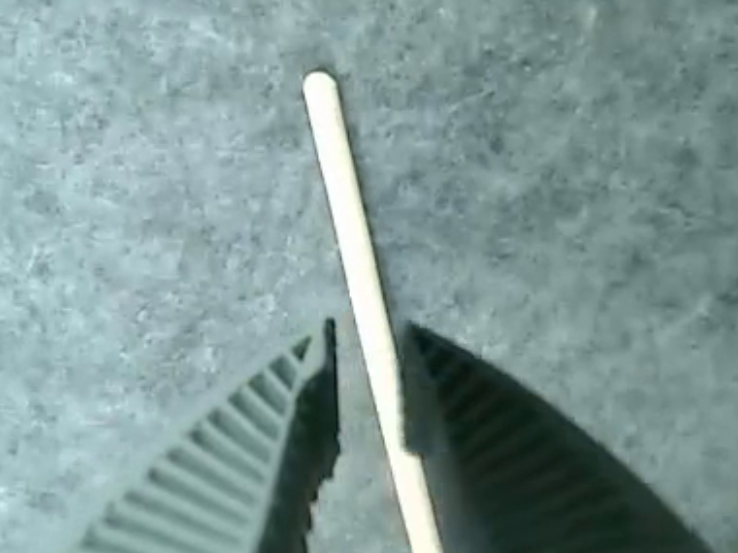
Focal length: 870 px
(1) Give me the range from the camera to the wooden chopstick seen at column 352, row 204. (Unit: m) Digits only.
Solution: 0.153
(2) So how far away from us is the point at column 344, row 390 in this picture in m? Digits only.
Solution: 0.166
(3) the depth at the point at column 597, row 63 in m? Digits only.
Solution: 0.143
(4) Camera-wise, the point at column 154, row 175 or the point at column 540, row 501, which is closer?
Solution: point at column 540, row 501
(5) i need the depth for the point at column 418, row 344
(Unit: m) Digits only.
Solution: 0.120
